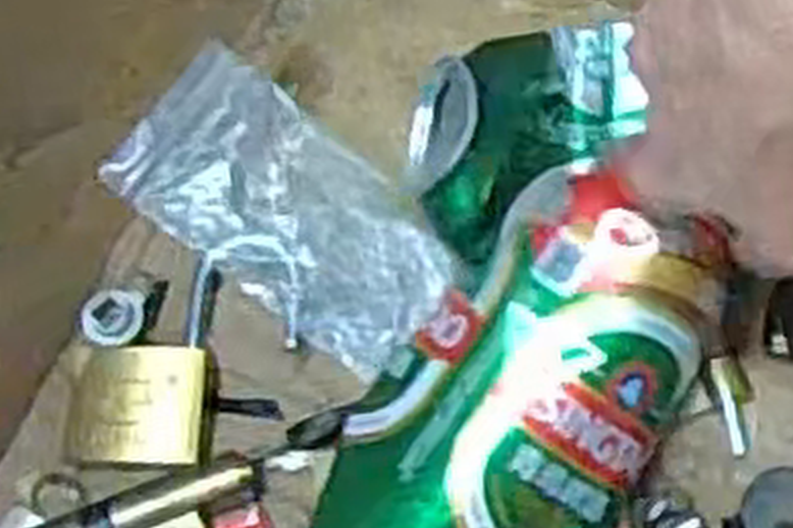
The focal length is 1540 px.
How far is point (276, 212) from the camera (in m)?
0.531
